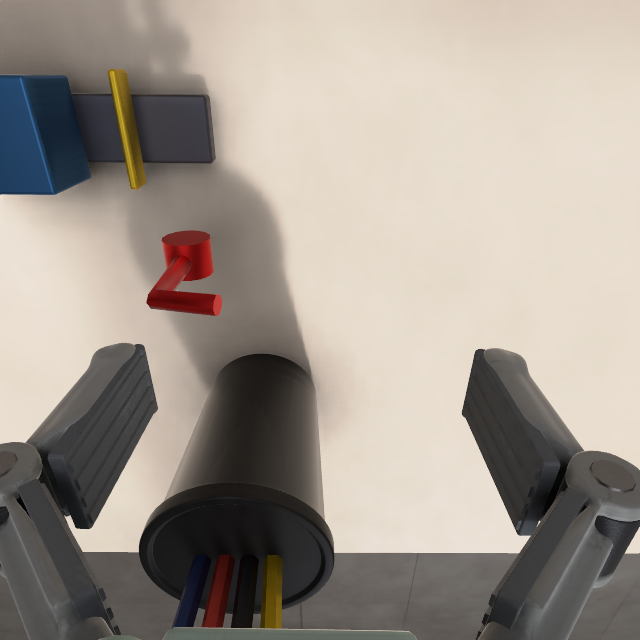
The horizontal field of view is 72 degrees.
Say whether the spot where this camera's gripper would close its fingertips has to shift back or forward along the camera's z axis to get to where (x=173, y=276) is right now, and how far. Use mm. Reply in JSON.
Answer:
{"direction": "forward", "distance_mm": 75}

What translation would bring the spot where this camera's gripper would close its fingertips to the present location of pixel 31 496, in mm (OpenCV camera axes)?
(-51, 15, -53)

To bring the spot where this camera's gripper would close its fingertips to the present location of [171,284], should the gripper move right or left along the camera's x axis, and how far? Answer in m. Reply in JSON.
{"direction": "left", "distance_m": 0.066}

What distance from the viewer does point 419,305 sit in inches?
12.50

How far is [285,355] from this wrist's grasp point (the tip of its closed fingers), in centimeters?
20.5

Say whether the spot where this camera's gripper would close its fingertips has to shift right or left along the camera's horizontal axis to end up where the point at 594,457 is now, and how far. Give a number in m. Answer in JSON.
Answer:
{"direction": "right", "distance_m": 0.060}

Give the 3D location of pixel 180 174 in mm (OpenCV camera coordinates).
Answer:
(-86, -90, 272)

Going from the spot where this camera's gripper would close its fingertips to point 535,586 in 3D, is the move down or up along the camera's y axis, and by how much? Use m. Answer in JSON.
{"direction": "down", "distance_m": 0.024}

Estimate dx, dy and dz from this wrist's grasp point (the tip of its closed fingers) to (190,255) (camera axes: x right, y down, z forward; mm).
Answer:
(-65, -52, 97)

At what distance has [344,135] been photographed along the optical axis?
26.1 centimetres

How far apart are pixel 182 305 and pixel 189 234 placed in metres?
0.069

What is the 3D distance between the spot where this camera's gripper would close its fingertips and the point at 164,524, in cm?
14.3

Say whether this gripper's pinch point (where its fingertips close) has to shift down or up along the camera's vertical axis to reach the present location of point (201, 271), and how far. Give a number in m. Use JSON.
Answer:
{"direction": "up", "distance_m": 0.044}

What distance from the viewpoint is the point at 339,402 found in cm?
36.1

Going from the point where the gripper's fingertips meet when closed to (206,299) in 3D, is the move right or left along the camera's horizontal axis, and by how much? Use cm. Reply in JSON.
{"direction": "left", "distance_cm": 4.6}

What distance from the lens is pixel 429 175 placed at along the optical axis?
0.895ft

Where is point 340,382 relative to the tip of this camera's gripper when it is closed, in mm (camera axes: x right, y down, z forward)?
(20, 32, 216)

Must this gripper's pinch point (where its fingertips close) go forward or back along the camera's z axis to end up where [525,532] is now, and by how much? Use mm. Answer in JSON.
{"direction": "back", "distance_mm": 34}
